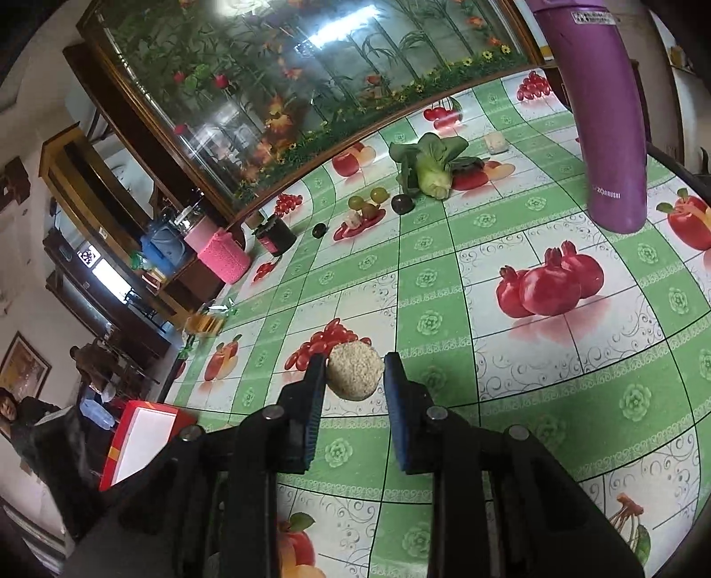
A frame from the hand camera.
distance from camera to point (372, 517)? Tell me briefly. The camera is 12.2 cm from point (372, 517).
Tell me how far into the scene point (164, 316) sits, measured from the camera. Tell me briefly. I'd estimate 206.3 cm.
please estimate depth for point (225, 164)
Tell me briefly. 126.3 cm or so.
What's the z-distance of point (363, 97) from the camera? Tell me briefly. Somewhere near 99.8 cm.
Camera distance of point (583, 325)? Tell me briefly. 12.5 cm, roughly.
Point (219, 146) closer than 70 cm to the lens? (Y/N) N
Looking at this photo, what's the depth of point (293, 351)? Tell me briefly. Close to 27.0 cm.
